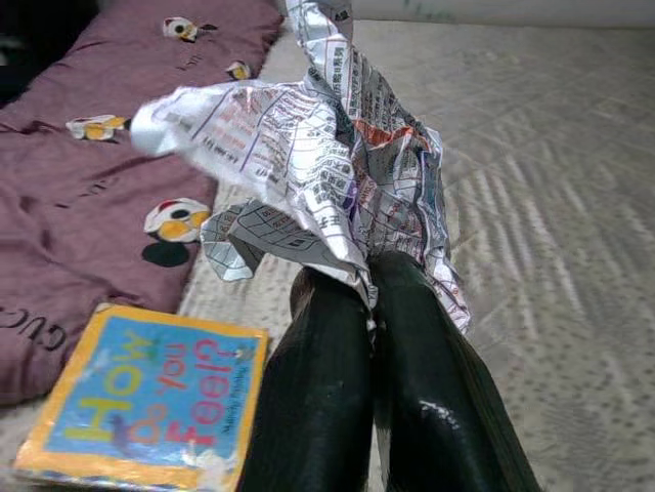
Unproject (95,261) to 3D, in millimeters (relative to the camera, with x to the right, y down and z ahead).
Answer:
(-285, 22, 509)

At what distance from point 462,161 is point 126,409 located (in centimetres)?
61.6

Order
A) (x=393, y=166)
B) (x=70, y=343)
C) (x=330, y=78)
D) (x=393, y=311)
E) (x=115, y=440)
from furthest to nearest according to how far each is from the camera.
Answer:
(x=70, y=343) > (x=115, y=440) > (x=393, y=166) > (x=330, y=78) > (x=393, y=311)

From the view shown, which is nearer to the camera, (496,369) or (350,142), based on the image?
(350,142)

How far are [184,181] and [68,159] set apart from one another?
0.697 ft

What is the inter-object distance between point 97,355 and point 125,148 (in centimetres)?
41.3

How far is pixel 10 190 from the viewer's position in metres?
0.599

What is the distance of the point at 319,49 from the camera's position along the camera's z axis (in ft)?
0.324

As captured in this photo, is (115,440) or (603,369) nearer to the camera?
(115,440)

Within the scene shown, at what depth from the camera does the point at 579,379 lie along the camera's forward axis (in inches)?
16.87

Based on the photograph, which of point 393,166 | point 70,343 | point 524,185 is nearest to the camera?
point 393,166

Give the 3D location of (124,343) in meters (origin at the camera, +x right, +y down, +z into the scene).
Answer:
(-0.207, 0.102, 0.423)

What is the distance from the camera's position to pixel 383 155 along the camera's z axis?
12.0 centimetres

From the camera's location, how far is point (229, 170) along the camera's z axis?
7.8cm

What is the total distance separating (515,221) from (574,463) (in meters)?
0.336

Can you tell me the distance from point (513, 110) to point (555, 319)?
21.27 inches

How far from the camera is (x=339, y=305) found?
0.067 metres

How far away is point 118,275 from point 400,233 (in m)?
0.462

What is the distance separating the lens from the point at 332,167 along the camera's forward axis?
9.5 cm

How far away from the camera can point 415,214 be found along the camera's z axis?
4.83 inches

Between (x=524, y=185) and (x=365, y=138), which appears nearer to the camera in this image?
(x=365, y=138)

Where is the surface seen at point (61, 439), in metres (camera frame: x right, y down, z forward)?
(-0.230, 0.168, 0.358)

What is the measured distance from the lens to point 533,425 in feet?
1.289
